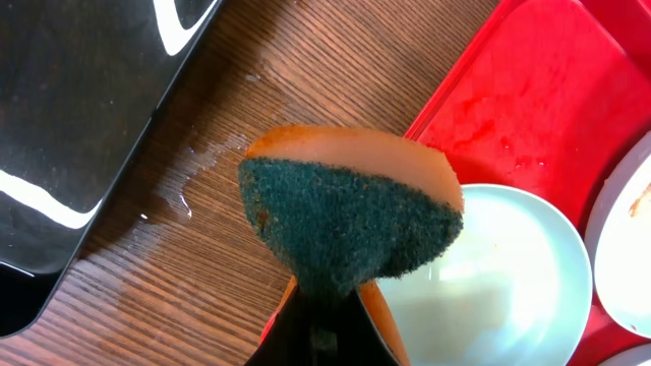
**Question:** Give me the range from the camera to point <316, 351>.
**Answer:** 2.4 inches

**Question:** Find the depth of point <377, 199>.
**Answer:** 2.5 inches

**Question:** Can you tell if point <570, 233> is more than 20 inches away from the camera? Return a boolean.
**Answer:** false

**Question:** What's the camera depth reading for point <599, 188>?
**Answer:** 8.3 inches

